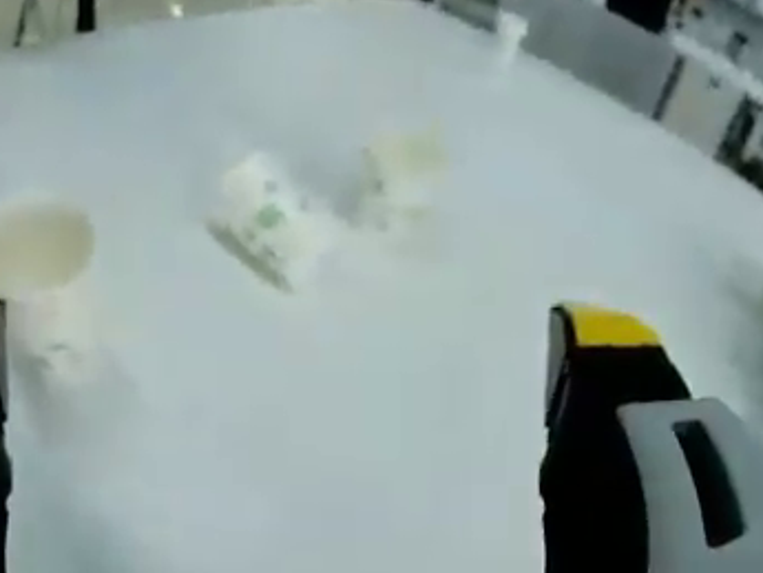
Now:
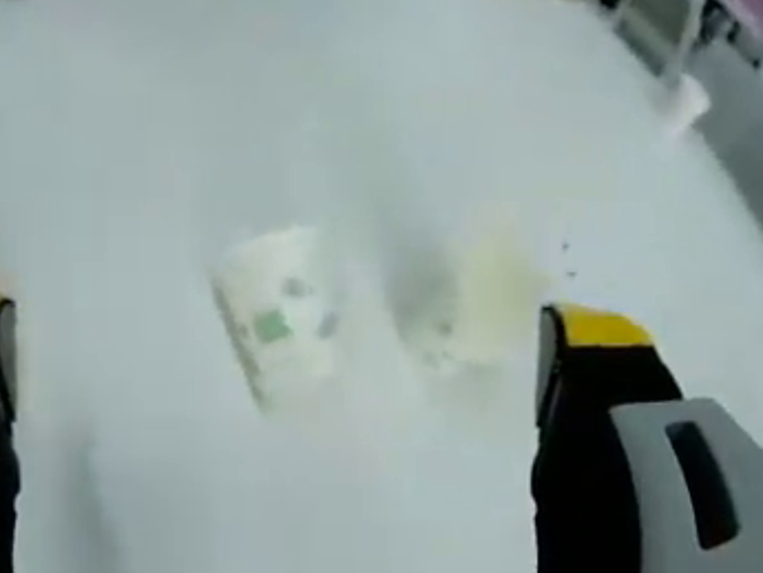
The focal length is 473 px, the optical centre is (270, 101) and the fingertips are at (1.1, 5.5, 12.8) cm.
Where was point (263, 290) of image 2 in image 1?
[253, 197]
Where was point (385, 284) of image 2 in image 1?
[326, 197]
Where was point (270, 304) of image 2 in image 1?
[261, 202]
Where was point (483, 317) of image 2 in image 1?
[405, 173]
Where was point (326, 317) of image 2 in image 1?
[301, 198]
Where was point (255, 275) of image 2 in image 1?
[242, 193]
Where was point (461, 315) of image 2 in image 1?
[388, 175]
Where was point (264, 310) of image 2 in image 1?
[259, 207]
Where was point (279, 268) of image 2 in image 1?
[258, 179]
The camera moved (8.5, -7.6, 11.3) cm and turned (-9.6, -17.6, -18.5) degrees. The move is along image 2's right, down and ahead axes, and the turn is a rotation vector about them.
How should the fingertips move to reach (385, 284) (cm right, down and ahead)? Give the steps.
In image 1: (326, 197)
Lens distortion: too large to triangulate
Estimated depth ~ 31.9 cm
Right of the camera ~ 8.4 cm
Down from the camera ~ 13.3 cm
From the fingertips = (right, down, depth) - fingertips = (8.4, 13.3, 31.9) - (1.1, 5.5, 12.8) = (7.3, 7.8, 19.1) cm
Between the fingers? no
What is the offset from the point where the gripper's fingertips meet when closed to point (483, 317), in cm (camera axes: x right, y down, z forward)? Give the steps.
In image 1: (405, 173)
Lens distortion: too large to triangulate
Estimated depth ~ 22.7 cm
Right of the camera ~ 12.0 cm
Down from the camera ~ 12.2 cm
From the fingertips = (right, down, depth) - fingertips = (12.0, 12.2, 22.7) - (1.1, 5.5, 12.8) = (10.9, 6.7, 9.9) cm
Between the fingers? no
